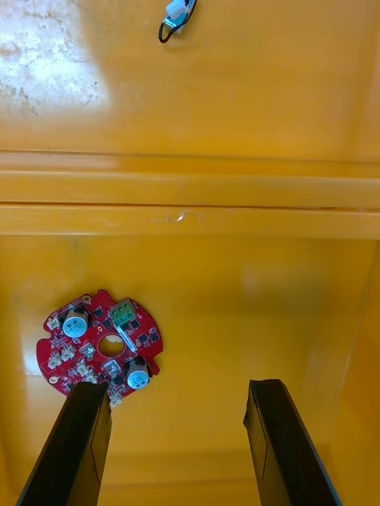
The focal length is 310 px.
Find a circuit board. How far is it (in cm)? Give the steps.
Position in the image: (78, 336)
Opposite edges: (49, 384), (148, 313)
Span in pixels = √((148 − 49)² + (384 − 313)²) = 122 px
Actual span ≈ 9.1 cm
Distance = focal length × actual span ÷ span in pixels = 310 × 9.1 ÷ 122 = 23.1 cm
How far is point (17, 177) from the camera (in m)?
0.139
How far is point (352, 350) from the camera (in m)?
0.263
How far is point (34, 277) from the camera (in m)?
0.222
